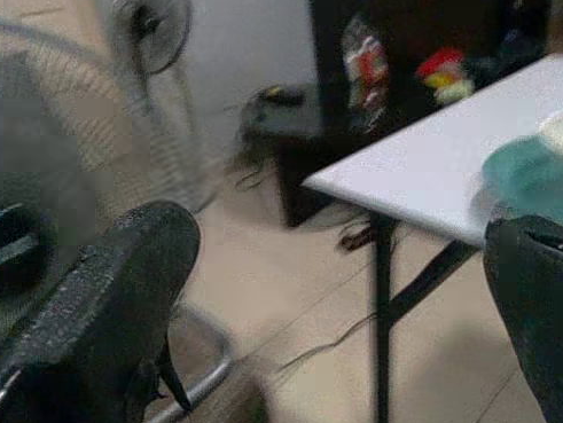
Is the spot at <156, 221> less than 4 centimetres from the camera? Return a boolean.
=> false
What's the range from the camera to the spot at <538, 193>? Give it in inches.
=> Roughly 14.5 inches.
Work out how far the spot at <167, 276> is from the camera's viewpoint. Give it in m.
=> About 0.084 metres.
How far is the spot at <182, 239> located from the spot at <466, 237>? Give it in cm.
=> Roughly 33.2 centimetres in a straight line.
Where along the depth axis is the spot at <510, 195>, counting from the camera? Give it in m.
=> 0.371 metres.
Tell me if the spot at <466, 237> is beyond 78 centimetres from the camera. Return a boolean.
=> false
